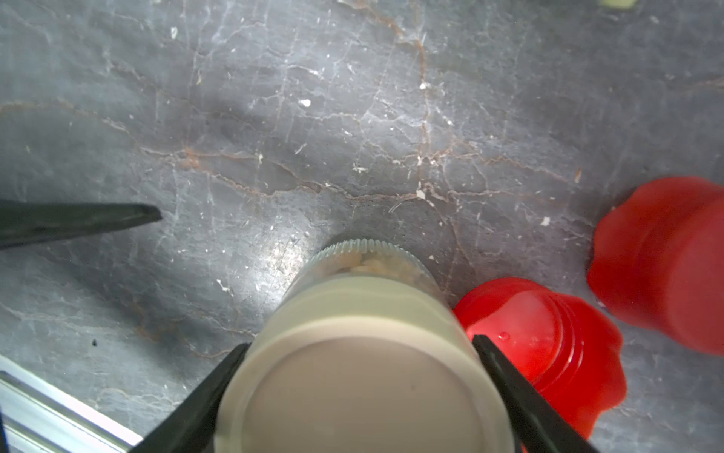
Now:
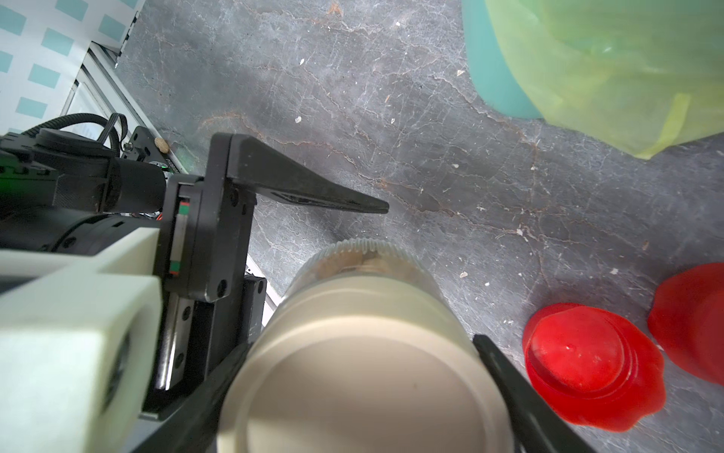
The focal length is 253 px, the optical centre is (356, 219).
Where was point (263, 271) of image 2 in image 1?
[25, 364]
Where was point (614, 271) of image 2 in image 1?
[546, 221]
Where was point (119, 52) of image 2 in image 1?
out of view
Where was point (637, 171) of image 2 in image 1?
[561, 66]
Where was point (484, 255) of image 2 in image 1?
[379, 242]
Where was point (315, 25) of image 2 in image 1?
out of view
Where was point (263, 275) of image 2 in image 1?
[26, 370]
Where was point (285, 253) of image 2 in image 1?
[53, 323]
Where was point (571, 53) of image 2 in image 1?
out of view
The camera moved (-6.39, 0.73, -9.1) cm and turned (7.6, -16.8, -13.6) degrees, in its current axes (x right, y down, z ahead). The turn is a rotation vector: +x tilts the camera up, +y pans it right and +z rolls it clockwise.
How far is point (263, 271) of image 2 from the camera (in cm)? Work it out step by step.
Match in image 1: (25, 364)
Lens distortion: small, but non-square pixels can throw off triangulation
Estimated depth ≈ 29.7 cm
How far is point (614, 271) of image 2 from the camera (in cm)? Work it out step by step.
Match in image 1: (546, 221)
Lens distortion: small
Corrected for the turn = (546, 221) rotated by (-7.6, 16.8, 13.6) degrees = (695, 335)
Parallax in x = 695 - 614 = 81 px
Pixels from centre = 695 - 356 = 339 px
Depth = (focal length · move right - pixels from centre · move ahead) / parallax = (253 · (-6.39) - 339 · (-9.1)) / 81 = (-1616.67 - (-3084.9)) / 81 = 1468.23 / 81 = 18.1 cm
